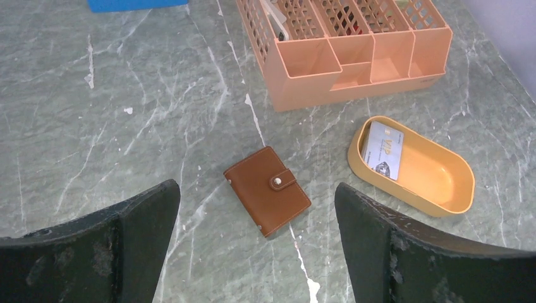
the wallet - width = 8.0 centimetres
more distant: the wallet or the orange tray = The orange tray
